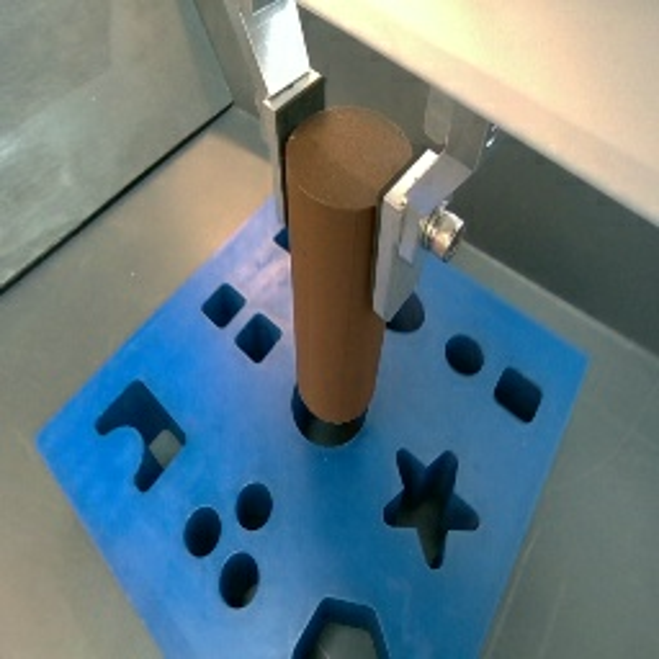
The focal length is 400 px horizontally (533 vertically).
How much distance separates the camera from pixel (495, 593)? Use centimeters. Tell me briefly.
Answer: The z-distance from the camera to pixel (495, 593) is 18.0 centimeters.
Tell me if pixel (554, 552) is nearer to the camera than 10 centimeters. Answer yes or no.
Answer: No
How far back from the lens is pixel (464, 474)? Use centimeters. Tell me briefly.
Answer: The range from the camera to pixel (464, 474) is 20.6 centimeters.
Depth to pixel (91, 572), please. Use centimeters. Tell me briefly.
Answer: The distance between the lens and pixel (91, 572) is 24.2 centimeters.
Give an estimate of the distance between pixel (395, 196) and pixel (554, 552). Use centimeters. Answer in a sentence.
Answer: The segment joining pixel (395, 196) and pixel (554, 552) has a length of 21.1 centimeters.
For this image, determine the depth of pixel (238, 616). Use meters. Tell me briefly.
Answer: The distance from the camera to pixel (238, 616) is 0.180 meters.
